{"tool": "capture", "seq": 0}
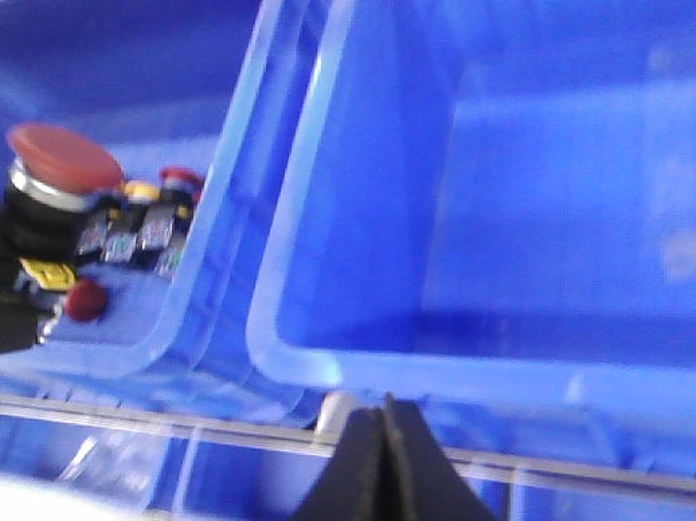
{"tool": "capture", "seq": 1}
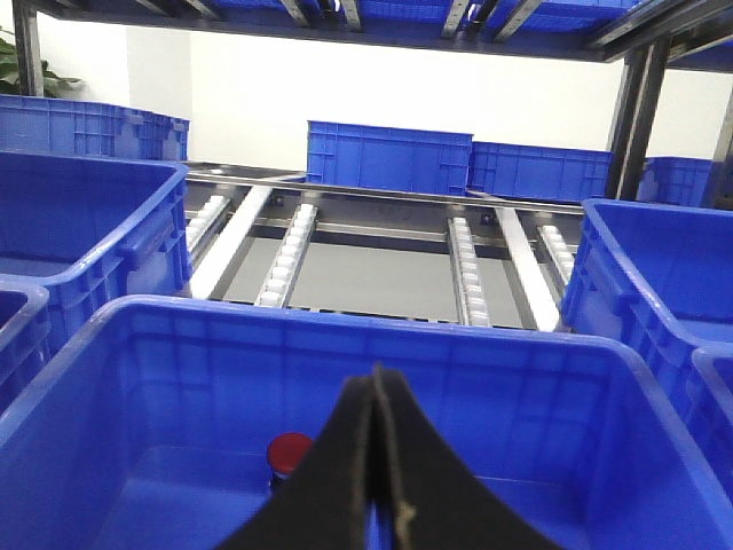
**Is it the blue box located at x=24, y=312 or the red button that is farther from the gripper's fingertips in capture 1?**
The blue box.

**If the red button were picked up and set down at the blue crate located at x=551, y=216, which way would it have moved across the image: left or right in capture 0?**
Right.

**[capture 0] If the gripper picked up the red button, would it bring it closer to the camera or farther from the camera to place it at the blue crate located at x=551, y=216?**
Farther.

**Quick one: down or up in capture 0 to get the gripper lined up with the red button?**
Up.

